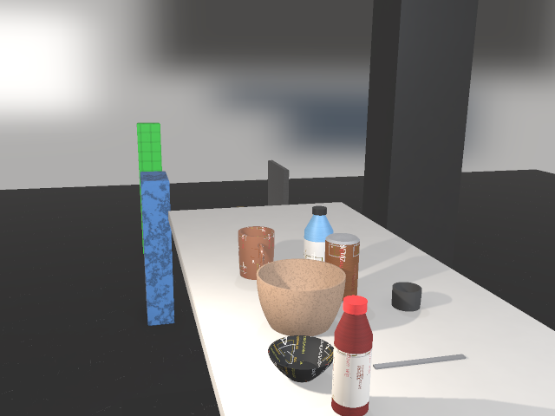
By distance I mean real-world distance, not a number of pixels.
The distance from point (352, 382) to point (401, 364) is 16.3 centimetres.
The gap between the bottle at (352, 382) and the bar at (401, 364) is 8.0 centimetres.
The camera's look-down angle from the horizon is 14°.
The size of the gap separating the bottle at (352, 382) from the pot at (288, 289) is 14.9 centimetres.
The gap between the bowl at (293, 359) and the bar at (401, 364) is 7.1 centimetres.
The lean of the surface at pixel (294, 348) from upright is 37°.
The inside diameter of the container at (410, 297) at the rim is 4.7 centimetres.
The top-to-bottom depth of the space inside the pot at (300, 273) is 8.6 centimetres.
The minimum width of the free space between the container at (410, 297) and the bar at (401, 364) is 16.4 centimetres.
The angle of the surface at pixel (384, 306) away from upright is 90°.
